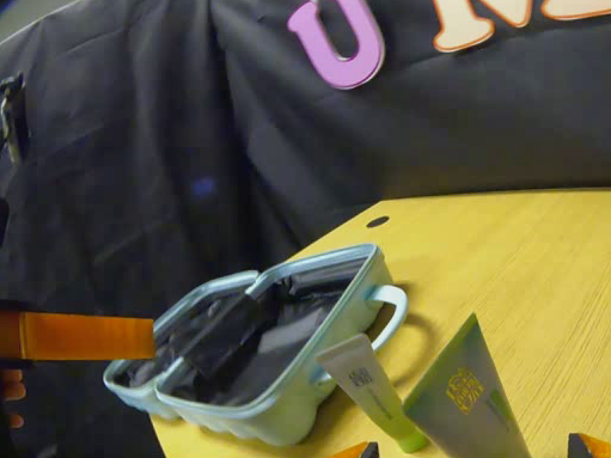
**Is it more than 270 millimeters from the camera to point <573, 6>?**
yep

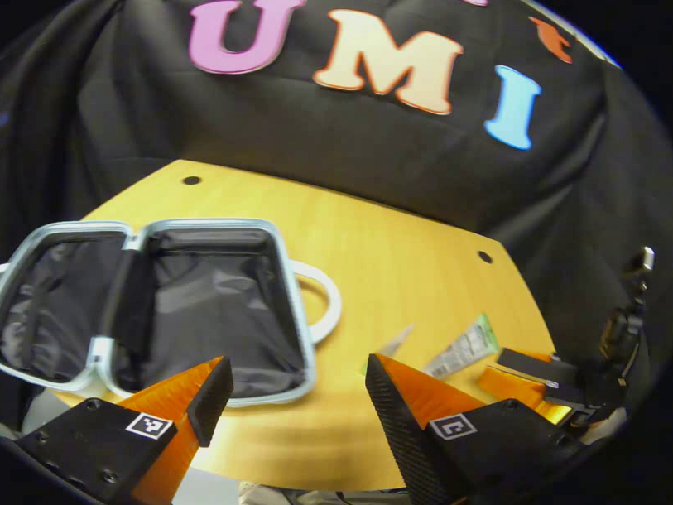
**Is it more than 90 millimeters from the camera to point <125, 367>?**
yep

